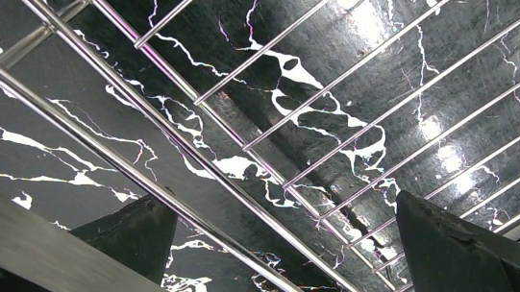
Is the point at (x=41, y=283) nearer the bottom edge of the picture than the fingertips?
yes
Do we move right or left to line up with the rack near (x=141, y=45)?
left
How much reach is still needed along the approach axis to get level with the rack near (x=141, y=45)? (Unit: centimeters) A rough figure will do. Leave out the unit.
5
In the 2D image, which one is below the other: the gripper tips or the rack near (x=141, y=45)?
the gripper tips
